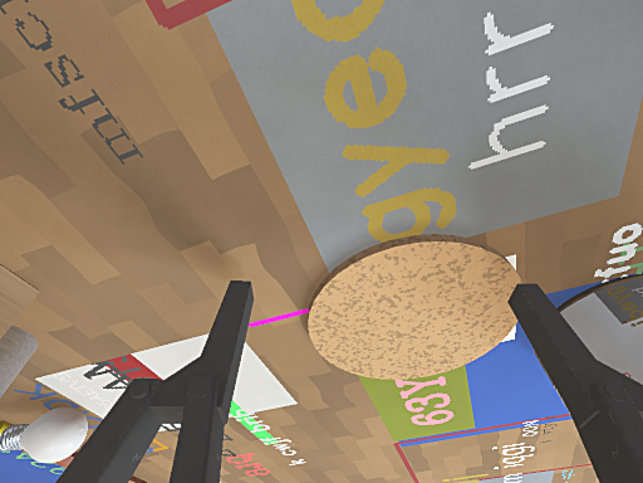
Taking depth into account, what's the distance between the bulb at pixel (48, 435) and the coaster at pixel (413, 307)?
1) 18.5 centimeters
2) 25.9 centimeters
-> 1)
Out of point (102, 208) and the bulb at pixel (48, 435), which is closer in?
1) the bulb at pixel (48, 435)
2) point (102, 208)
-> 2)
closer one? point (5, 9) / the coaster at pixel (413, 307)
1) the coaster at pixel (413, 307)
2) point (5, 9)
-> 2)
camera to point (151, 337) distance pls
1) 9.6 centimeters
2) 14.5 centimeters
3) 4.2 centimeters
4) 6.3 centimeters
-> 2)
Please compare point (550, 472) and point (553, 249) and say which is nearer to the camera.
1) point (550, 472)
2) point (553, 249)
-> 2)
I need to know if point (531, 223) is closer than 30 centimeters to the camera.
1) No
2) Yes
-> 2)
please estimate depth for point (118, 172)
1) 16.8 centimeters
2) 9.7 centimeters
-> 2)
